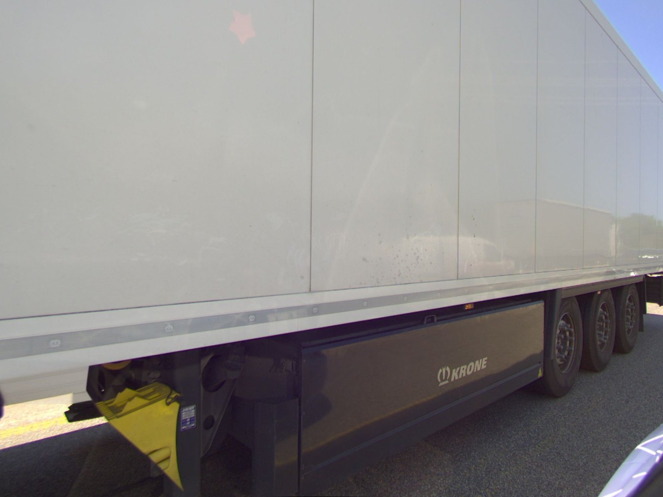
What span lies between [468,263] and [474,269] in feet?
0.41

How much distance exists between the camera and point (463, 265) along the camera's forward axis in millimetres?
2642

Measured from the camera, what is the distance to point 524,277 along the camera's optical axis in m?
3.13

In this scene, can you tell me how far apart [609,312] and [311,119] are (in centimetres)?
528

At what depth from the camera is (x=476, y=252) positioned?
2.77 m

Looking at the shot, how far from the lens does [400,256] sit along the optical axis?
2221 millimetres

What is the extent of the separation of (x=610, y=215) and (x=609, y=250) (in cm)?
38

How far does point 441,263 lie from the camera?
247cm

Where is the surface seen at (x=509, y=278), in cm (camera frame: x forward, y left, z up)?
(296, -127, -21)

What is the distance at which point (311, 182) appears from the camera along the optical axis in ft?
5.24

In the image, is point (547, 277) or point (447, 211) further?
point (547, 277)

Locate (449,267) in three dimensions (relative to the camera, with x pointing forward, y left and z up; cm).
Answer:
(254, -73, -11)

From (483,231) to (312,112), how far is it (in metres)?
1.76

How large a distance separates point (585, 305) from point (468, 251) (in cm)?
303

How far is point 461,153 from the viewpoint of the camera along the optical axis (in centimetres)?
261

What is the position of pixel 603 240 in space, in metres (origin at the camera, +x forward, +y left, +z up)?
(4.64, -3.02, 0.09)

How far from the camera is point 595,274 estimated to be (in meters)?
4.53

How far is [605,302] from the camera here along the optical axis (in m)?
4.92

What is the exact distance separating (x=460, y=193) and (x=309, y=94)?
152cm
